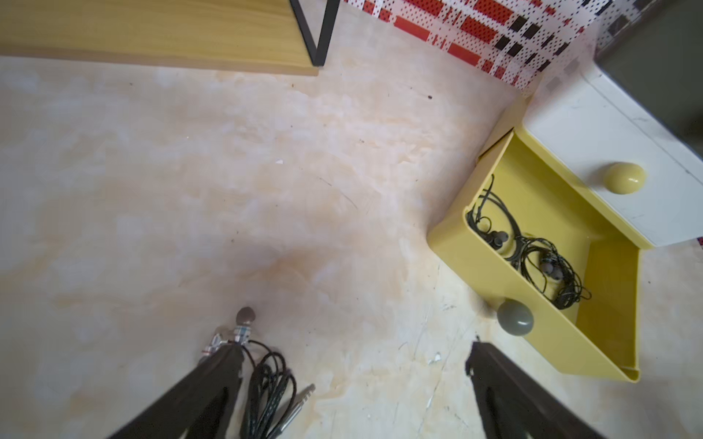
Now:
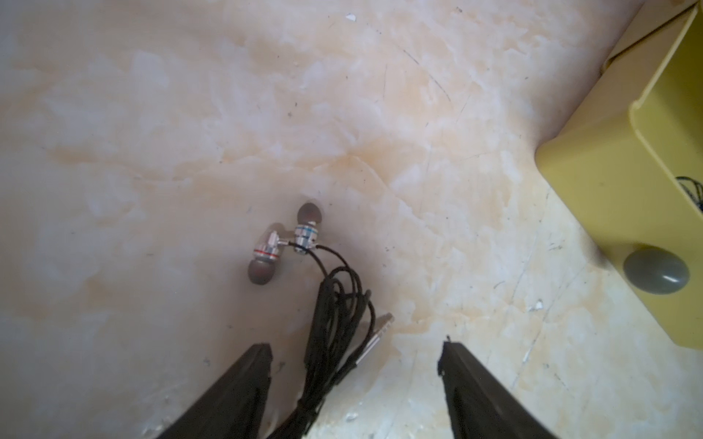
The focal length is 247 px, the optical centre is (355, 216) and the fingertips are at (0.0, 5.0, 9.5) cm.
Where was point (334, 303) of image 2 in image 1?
[263, 383]
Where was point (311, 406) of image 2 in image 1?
out of view
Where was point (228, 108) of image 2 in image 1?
[186, 244]
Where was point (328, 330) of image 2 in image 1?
[259, 405]
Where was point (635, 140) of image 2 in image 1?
[470, 233]
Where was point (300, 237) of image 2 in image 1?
[237, 336]
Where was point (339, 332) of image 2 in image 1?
[269, 402]
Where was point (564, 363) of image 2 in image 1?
[462, 403]
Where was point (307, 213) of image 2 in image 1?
[243, 315]
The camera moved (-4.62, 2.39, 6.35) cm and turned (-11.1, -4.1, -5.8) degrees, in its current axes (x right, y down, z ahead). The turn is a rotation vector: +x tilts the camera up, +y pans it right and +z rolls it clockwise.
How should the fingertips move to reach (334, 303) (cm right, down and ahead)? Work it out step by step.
Match in image 1: (263, 383)
Lens distortion: small
With the camera's turn undone = (263, 383) rotated by (11.1, 4.1, 5.8) degrees = (278, 310)
Parallax in x = 278 - 334 = -56 px
Pixels from centre = 278 - 355 = -77 px
Depth = (focal length * move right - pixels from centre * move ahead) / parallax = (247 * (-4.62) - (-77) * 6.35) / (-56) = (-1141.14 - (-488.95)) / (-56) = -652.19 / (-56) = 11.6 cm
Right of the camera ≈ -1.0 cm
Down from the camera ≈ 3.8 cm
Offset = (right, down, depth) - fingertips = (-1.0, 3.8, 11.6) - (0.0, 5.0, 9.5) = (-1.0, -1.2, 2.1) cm
Between the fingers? no
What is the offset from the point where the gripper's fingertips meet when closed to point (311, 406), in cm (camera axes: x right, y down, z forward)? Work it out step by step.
Match in image 1: out of view, so can't triangulate
Depth ≈ 10.2 cm
Right of the camera ≈ -1.8 cm
Down from the camera ≈ 7.4 cm
Offset = (right, down, depth) - fingertips = (-1.8, 7.4, 10.2) - (0.0, 5.0, 9.5) = (-1.8, 2.4, 0.7) cm
Between the fingers? no
